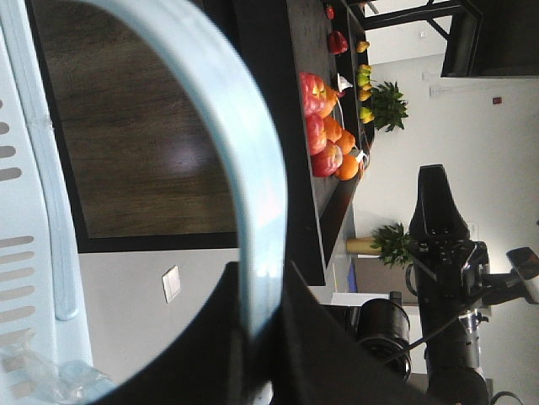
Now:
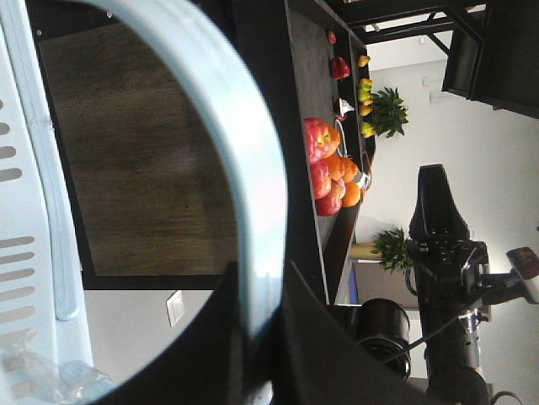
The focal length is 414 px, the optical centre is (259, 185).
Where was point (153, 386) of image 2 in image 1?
on the gripper
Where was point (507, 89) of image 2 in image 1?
[506, 57]
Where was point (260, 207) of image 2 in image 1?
moved
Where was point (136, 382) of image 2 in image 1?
on the gripper
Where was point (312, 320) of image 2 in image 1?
on the gripper
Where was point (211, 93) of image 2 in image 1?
on the gripper
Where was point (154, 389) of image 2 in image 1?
on the gripper
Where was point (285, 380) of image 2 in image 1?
on the gripper
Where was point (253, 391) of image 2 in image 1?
on the gripper
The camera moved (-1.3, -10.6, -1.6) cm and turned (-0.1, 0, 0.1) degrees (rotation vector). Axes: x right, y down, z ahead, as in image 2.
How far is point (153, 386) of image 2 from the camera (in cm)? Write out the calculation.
Match in image 1: it moves with the camera, so can't triangulate
Depth by eye ≈ 6.2 cm
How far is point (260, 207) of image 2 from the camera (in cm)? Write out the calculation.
Match in image 1: it moved, so can't triangulate
Depth by eye ≈ 6.8 cm
